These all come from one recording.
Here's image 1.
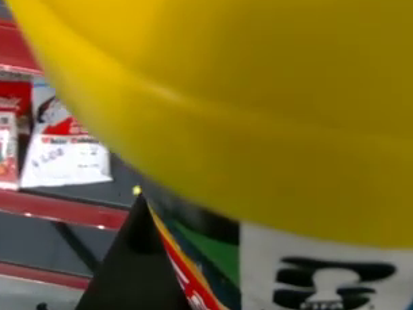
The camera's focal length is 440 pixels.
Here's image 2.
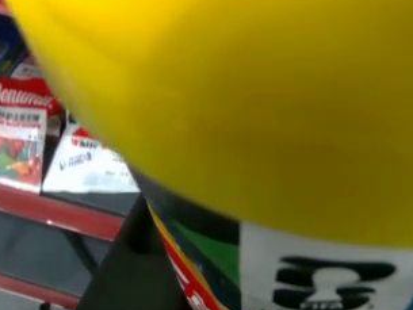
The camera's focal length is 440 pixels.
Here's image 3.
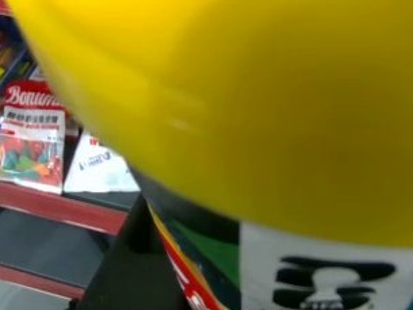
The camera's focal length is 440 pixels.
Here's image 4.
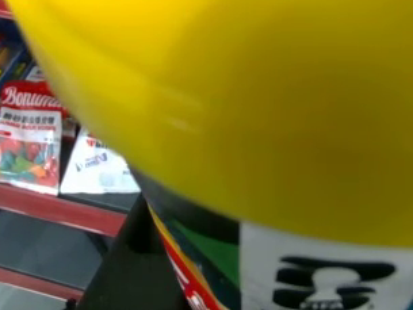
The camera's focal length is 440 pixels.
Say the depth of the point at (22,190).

67.1 cm or so.

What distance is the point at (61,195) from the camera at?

I'd estimate 66.2 cm.

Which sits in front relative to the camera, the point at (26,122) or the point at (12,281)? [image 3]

The point at (26,122) is closest.

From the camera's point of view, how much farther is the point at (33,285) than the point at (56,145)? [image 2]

Close to 32.9 cm.

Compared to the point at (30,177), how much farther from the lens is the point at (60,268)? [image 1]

Roughly 35.6 cm.

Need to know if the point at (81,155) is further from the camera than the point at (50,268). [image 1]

nope

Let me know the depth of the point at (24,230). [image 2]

105.7 cm or so.

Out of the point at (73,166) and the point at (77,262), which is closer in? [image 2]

Should be the point at (73,166).

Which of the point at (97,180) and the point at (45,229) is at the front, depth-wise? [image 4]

Should be the point at (97,180).

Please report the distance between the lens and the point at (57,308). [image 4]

108.5 cm, roughly.

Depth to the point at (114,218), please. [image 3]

Maybe 65.8 cm.

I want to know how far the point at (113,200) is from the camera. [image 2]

It's about 65.2 cm away.

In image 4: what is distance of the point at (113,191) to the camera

It's roughly 64.7 cm from the lens.

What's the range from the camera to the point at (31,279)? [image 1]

108.8 cm from the camera.

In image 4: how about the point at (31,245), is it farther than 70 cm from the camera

yep

